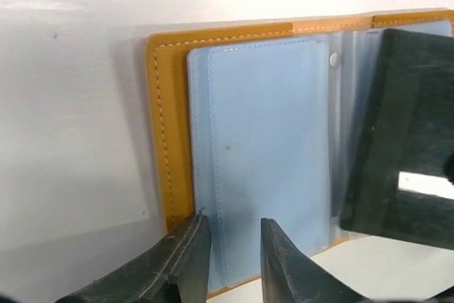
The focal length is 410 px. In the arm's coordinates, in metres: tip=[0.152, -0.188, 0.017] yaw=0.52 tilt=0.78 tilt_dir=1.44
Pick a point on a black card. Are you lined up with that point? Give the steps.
Black card: pixel (446, 76)
Going straight down, the gripper lands at: (224, 218)
Gap right in the picture ≈ 0.080 m
Gap up in the picture ≈ 0.052 m
Picture right, in the arm's axes = (cos(yaw), sin(yaw)) = (cos(0.52), sin(0.52)) = (0.868, 0.497)
Picture up, in the arm's axes = (-sin(yaw), cos(yaw)) = (-0.497, 0.868)
Move = gap right * picture right + gap up * picture up = 0.080 * (0.868, 0.497) + 0.052 * (-0.497, 0.868) = (0.044, 0.085) m
New position = tip + move = (0.152, -0.188) + (0.044, 0.085) = (0.196, -0.103) m
Length of the move = sqrt(0.044^2 + 0.085^2) = 0.096 m
Lined up (within 0.02 m)? 0.096 >= 0.02, so no
